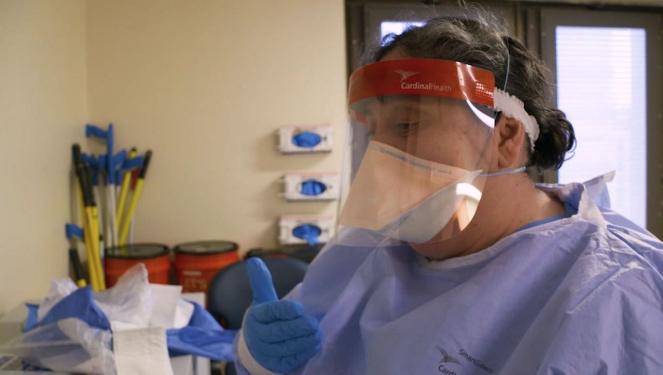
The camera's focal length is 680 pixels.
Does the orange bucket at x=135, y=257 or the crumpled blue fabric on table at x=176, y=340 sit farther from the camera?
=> The orange bucket
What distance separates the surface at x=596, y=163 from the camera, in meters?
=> 3.681 meters
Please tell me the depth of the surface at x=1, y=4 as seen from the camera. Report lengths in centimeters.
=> 220.8 centimeters
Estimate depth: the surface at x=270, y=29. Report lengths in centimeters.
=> 323.9 centimeters
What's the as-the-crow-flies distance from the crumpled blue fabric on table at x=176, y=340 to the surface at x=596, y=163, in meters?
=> 2.627 meters
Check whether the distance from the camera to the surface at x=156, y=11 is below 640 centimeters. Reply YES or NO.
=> YES
